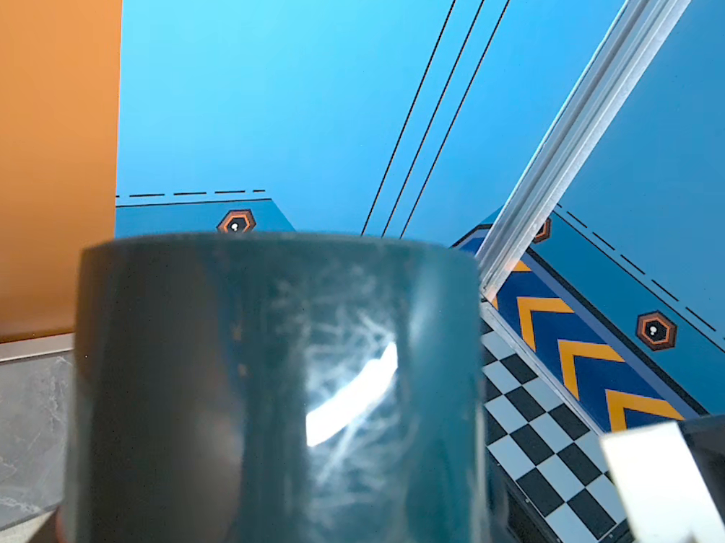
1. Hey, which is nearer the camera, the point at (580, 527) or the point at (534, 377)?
the point at (580, 527)
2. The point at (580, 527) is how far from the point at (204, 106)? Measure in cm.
50.8 centimetres
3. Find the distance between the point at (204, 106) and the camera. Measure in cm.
42.1 centimetres
